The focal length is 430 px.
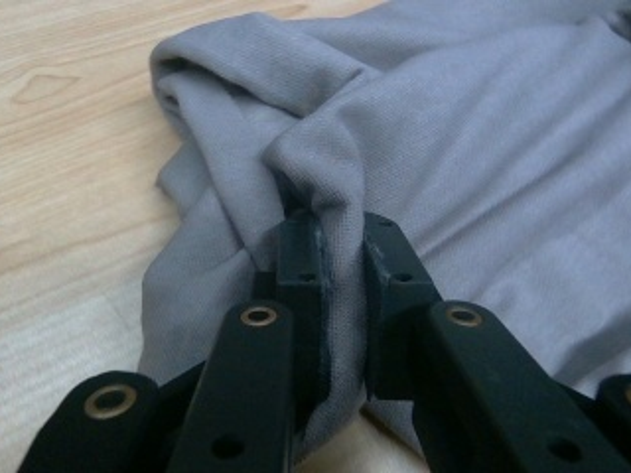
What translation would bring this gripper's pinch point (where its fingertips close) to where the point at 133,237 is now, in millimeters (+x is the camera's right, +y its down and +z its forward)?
(-56, -7, 4)

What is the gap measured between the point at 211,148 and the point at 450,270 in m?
0.065

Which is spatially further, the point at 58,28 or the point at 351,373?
the point at 58,28

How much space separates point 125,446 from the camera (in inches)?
1.93

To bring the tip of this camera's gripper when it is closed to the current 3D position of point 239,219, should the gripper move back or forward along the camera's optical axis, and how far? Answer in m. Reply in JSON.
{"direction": "back", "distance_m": 0.019}

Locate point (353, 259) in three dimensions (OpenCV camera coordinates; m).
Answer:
(0.008, 0.005, 0.091)

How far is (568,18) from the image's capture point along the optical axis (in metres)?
0.175

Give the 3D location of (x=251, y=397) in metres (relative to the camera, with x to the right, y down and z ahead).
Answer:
(-0.008, 0.021, 0.055)

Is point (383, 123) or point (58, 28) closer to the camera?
point (383, 123)

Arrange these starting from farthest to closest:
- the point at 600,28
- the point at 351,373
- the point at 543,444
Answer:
1. the point at 600,28
2. the point at 351,373
3. the point at 543,444

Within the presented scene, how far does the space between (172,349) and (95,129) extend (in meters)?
0.085

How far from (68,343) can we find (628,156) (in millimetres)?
168

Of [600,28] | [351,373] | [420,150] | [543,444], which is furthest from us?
[600,28]

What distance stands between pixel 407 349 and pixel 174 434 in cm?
4.2

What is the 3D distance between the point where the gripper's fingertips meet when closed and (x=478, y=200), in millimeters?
42

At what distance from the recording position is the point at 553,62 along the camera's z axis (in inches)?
5.38

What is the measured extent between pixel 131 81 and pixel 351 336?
0.385 ft

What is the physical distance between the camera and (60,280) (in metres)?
0.110

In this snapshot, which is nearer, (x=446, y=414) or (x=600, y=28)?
(x=446, y=414)

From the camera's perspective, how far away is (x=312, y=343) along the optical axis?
0.079m

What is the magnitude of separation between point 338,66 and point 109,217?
0.076 m

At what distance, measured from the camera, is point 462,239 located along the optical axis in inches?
4.28

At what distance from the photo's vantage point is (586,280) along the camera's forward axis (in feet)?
0.356

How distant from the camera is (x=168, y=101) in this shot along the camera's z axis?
0.430 feet

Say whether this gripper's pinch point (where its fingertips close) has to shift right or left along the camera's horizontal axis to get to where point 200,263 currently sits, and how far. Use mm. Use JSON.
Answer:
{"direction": "left", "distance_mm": 30}

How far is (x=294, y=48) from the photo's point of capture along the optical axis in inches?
4.44

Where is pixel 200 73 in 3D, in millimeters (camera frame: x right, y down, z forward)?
(-34, -47, 122)
